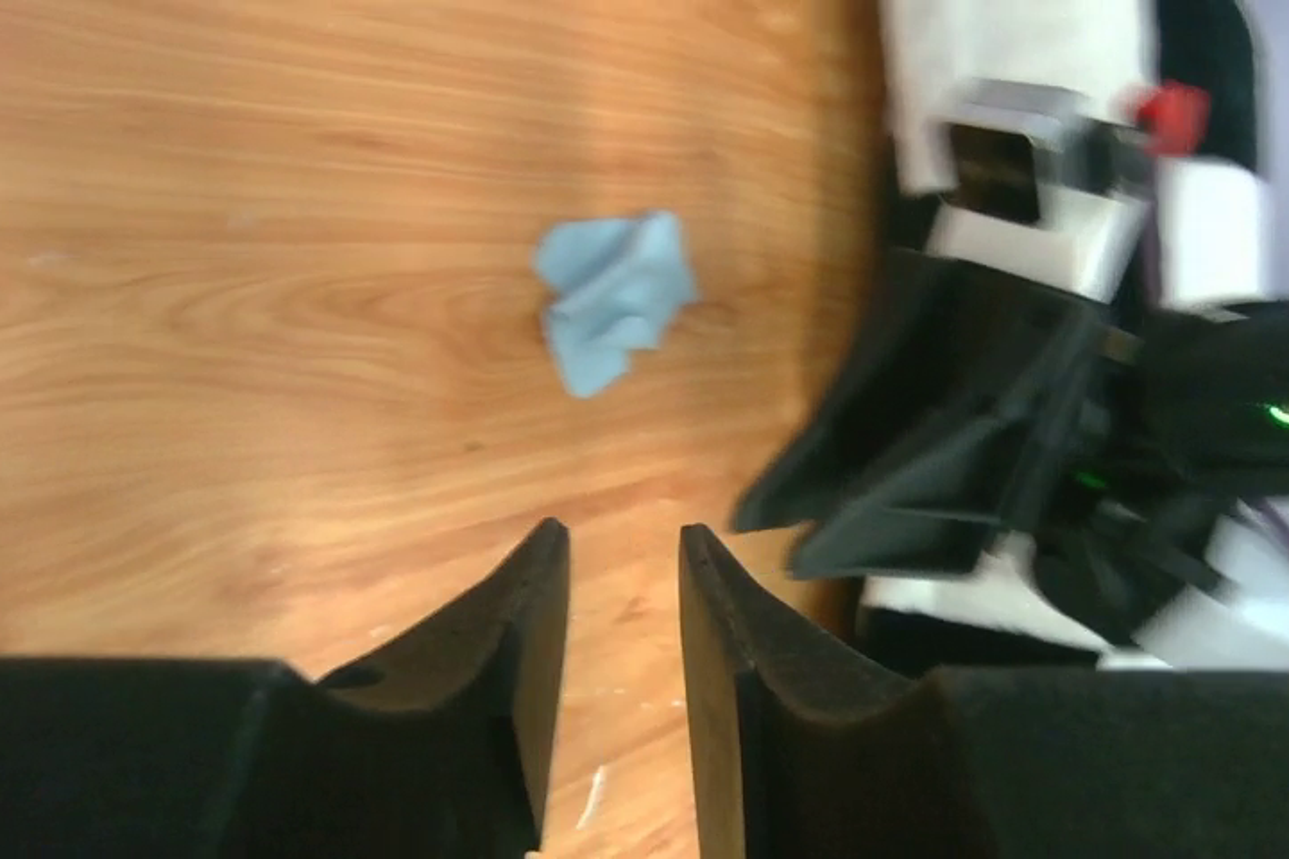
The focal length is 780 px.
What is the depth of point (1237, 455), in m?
0.272
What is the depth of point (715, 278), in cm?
45.8
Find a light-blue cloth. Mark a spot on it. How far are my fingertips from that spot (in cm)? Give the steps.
Where the fingertips would meet: at (624, 533), depth: about 14.9 cm
Light-blue cloth: at (611, 260), depth: about 39.2 cm
Ahead = object depth - fingertip depth = 39.2 - 14.9 = 24.3 cm
Right of the fingertips: about -0.8 cm
Down from the fingertips: about -10.8 cm
Straight-line distance = sqrt(ahead^2 + right^2 + down^2) = sqrt(24.3^2 + (-0.8)^2 + (-10.8)^2) = 26.6 cm
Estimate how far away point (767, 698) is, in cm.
6.8
